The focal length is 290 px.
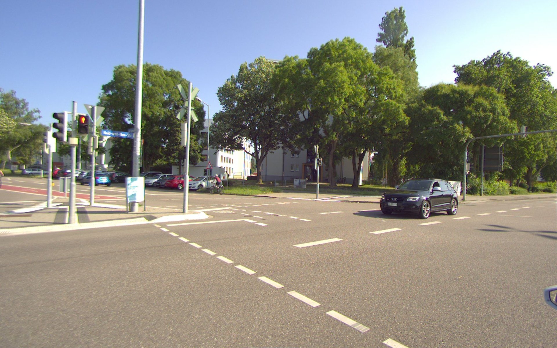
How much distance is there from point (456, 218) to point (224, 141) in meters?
34.3

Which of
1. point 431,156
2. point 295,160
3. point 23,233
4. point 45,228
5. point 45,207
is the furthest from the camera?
point 295,160

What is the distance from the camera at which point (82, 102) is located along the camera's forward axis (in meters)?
13.1

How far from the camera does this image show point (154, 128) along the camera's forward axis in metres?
67.6

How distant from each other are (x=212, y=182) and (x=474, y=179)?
1162 inches

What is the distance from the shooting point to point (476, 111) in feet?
87.9

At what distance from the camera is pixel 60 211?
10.2m

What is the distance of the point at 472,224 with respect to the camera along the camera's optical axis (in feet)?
32.6

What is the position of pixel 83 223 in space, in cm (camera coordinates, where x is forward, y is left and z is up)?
(835, 577, -133)

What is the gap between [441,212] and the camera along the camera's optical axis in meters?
13.6

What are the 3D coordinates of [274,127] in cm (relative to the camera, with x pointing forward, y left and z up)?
(3696, 78, 608)

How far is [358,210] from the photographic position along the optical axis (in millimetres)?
13607

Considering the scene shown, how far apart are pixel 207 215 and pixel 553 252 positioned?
9.48 m

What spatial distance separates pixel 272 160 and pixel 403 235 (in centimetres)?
4925

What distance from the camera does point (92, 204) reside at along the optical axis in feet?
43.5

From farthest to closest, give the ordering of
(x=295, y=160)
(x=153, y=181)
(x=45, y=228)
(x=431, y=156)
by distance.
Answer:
(x=295, y=160), (x=153, y=181), (x=431, y=156), (x=45, y=228)

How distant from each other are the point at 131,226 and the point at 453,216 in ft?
40.4

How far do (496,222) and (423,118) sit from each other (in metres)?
20.5

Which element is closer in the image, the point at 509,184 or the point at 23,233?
the point at 23,233

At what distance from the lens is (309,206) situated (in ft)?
48.2

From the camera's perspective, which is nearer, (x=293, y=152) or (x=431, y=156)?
(x=431, y=156)

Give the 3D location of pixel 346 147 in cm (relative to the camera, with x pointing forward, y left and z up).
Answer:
(3526, -808, 341)
